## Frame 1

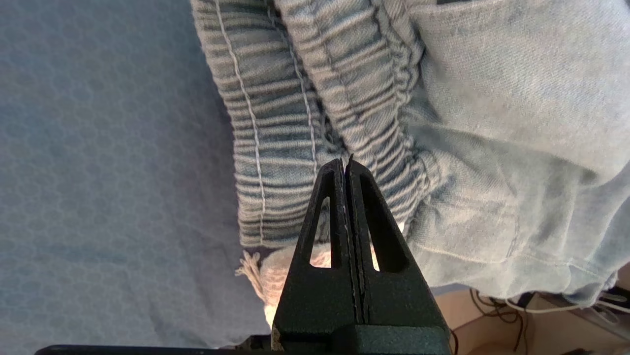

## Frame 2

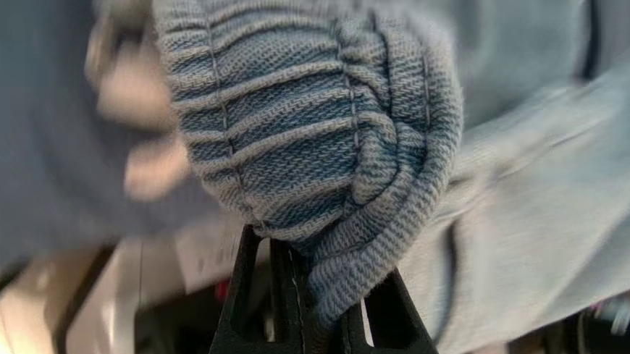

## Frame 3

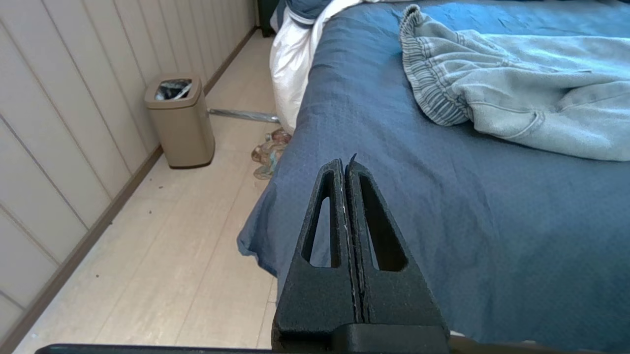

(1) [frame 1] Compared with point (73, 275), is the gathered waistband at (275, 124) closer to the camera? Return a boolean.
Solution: True
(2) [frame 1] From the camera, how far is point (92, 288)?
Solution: 0.167 m
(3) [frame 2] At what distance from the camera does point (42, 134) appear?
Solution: 0.238 m
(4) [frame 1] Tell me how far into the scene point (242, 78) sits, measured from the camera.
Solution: 0.128 m
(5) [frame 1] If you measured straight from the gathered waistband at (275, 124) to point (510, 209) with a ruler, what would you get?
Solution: 0.151 m
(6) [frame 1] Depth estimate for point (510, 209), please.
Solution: 0.192 m
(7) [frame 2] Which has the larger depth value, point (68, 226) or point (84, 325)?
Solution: Point (84, 325)
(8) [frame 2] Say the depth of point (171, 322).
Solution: 0.626 m
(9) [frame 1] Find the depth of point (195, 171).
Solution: 0.175 m
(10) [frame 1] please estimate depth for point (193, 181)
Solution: 0.176 m
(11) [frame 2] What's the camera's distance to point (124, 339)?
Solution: 0.591 m
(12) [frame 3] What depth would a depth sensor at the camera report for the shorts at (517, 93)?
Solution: 0.462 m
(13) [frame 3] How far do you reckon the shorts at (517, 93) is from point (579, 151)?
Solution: 0.112 m
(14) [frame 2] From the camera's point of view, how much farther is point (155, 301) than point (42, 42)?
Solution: 0.377 m
